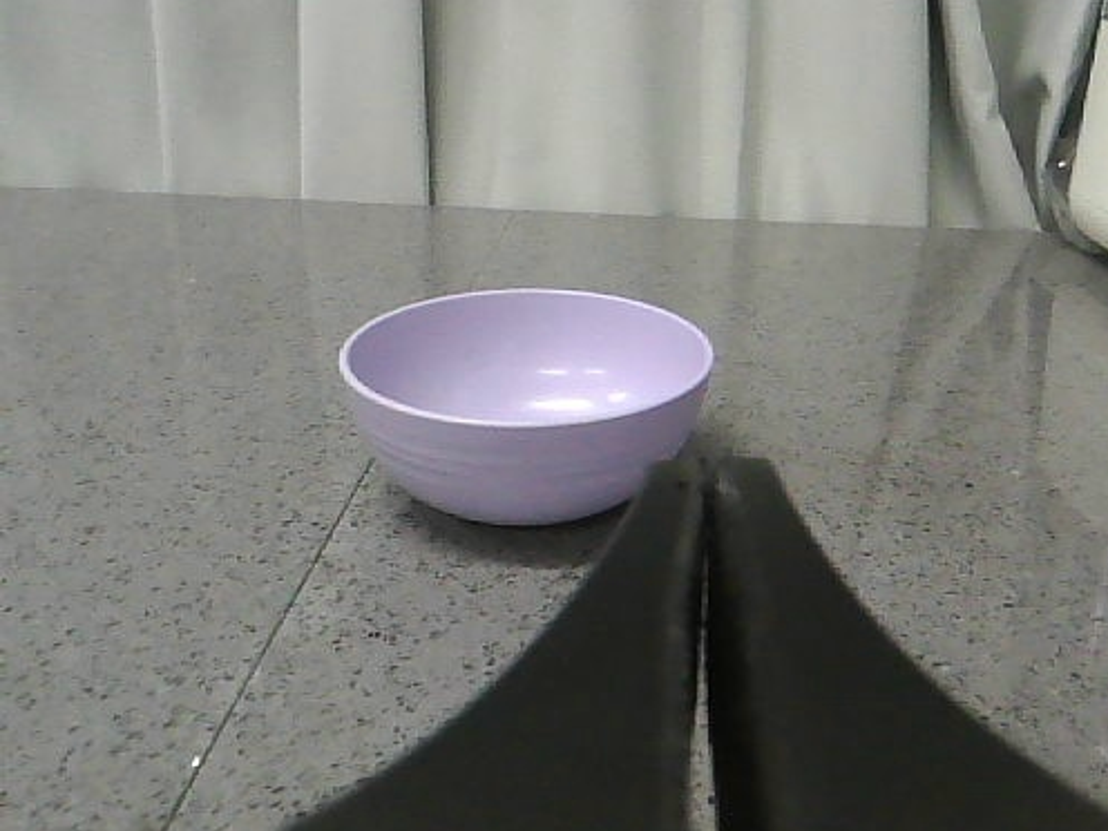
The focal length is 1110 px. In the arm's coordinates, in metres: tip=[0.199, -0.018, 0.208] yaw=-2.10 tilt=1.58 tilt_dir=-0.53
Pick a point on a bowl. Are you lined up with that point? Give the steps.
Bowl: at (514, 405)
Where the gripper would land if lowered vertically: below the picture
Offset right in the picture ≈ -0.058 m
Offset up in the picture ≈ 0.303 m
Picture right, in the arm's axes = (cos(yaw), sin(yaw)) = (cos(-2.10), sin(-2.10)) = (-0.505, -0.863)
Picture up, in the arm's axes = (-sin(yaw), cos(yaw)) = (0.863, -0.505)
Move = offset right * picture right + offset up * picture up = -0.058 * (-0.505, -0.863) + 0.303 * (0.863, -0.505) = (0.291, -0.103) m
Target = tip + move = (0.199, -0.018) + (0.291, -0.103) = (0.490, -0.121) m
Length of the move = sqrt(0.291^2 + (-0.103)^2) = 0.309 m
Lined up (within 0.02 m)? 0.309 >= 0.02, so no
